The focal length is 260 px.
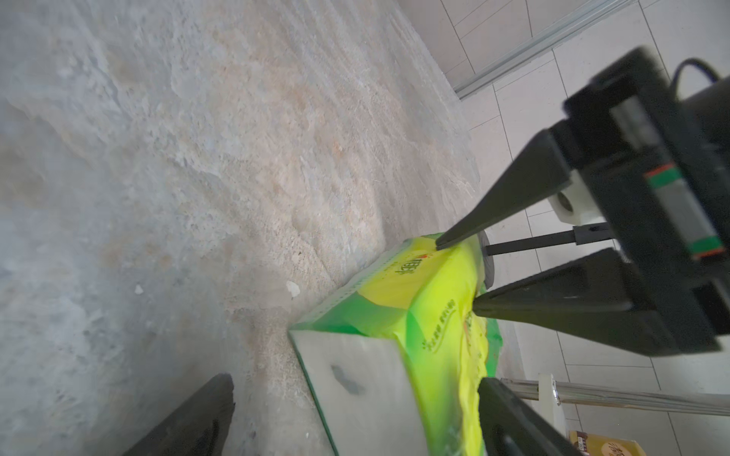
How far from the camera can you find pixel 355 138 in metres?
0.233

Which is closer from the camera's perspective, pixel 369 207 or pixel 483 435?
pixel 483 435

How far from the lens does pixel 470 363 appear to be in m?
0.123

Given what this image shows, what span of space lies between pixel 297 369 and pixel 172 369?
0.056 metres

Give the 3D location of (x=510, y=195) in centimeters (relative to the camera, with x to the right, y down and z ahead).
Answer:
(7.4, -2.0, 12.1)

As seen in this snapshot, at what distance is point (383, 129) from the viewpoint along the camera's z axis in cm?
28.4

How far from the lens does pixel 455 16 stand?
1.820 ft

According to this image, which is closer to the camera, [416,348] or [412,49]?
[416,348]

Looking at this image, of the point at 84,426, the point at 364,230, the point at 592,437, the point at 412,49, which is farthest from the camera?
the point at 412,49

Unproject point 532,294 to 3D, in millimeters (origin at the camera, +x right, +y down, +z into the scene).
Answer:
(87, 24, 124)

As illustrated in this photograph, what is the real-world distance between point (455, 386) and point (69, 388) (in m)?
0.128

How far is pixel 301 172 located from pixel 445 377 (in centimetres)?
13.4

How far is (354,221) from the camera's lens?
0.200m

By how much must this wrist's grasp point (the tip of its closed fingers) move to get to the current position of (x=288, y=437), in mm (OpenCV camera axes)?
(-31, 33, 22)

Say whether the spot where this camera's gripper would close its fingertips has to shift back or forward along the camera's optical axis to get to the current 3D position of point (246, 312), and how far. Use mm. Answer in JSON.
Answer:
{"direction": "forward", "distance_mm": 22}

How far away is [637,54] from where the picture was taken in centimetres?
7.4

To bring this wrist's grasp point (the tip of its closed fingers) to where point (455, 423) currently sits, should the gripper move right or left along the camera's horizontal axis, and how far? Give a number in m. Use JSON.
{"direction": "right", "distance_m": 0.038}

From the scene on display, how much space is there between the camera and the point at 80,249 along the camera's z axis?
0.082 metres

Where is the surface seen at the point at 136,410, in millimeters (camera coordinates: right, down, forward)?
(-70, 51, 82)

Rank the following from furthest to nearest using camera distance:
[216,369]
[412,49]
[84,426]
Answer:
[412,49] → [216,369] → [84,426]

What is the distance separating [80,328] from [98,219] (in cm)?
3.4

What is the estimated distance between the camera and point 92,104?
3.69 inches

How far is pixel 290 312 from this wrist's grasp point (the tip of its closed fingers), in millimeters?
55

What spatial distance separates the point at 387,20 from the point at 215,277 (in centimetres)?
44.2

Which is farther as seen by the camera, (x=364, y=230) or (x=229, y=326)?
(x=364, y=230)

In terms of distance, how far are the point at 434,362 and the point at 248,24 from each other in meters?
0.211

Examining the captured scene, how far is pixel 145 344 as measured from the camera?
88mm
